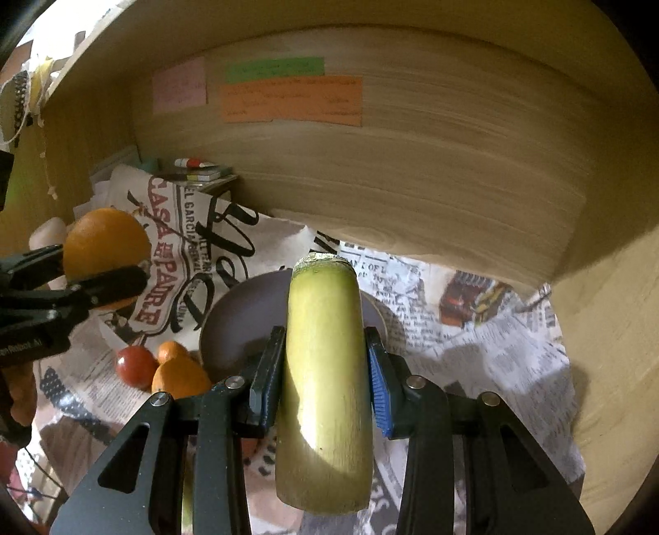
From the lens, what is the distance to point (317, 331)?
0.316 ft

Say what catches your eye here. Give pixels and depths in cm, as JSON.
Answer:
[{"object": "dark grey plate", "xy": [234, 321], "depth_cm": 27.2}]

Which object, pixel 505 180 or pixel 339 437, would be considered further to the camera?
pixel 505 180

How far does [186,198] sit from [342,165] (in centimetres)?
20.1

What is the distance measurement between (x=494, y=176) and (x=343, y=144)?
189mm

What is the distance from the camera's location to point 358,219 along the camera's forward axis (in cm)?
33.9

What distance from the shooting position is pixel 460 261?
0.32m

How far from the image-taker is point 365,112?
24.9 centimetres

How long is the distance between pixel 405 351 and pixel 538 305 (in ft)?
0.73

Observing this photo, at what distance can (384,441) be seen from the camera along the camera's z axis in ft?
0.60

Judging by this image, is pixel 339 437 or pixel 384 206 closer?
pixel 339 437

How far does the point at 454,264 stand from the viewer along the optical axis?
1.055 ft

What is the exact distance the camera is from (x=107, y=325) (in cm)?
24.5

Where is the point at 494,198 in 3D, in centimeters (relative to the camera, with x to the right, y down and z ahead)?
(21.0, -9.0, 24.8)

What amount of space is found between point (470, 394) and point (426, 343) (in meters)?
0.08

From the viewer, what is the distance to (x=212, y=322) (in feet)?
0.85

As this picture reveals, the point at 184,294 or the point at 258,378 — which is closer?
the point at 258,378

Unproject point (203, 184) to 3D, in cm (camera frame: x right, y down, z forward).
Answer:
(-16.0, -12.0, 30.3)
